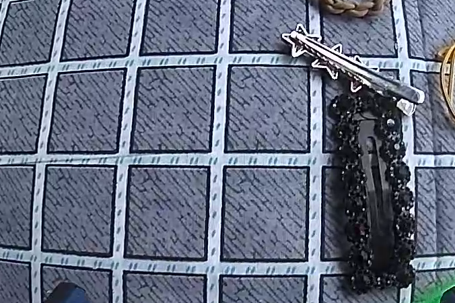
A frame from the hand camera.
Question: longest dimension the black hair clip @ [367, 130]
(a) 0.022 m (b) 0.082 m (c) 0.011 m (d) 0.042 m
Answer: b

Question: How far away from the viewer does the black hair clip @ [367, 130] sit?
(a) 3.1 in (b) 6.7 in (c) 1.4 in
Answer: b

